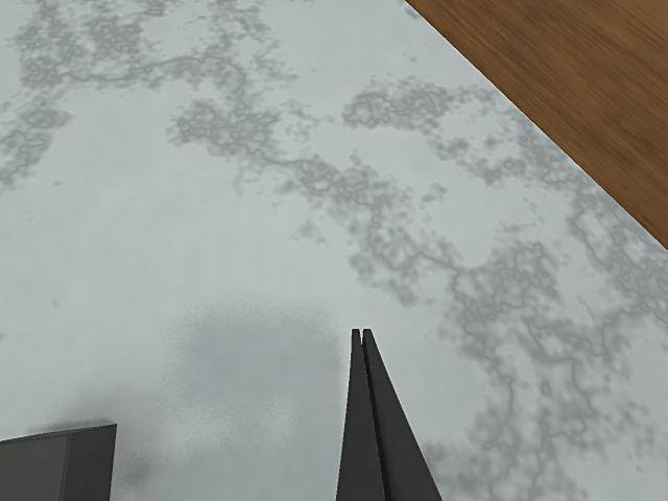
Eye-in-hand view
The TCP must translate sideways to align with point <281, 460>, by 3.0 centimeters left.
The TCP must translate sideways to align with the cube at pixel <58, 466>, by 9.7 centimeters left.
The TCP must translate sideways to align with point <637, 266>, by 15.2 centimeters right.
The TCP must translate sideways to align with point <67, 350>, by 12.4 centimeters left.
